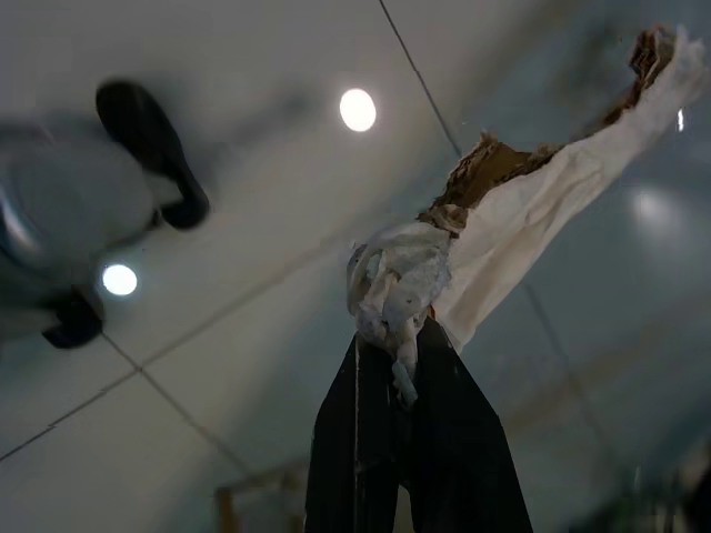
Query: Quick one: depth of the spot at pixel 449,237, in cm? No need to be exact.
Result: 11
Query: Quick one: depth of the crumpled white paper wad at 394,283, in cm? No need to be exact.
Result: 9
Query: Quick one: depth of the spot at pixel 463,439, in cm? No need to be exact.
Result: 7
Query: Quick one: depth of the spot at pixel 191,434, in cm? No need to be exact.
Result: 77
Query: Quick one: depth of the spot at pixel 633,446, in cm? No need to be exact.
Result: 94
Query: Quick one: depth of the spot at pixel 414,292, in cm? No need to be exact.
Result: 9
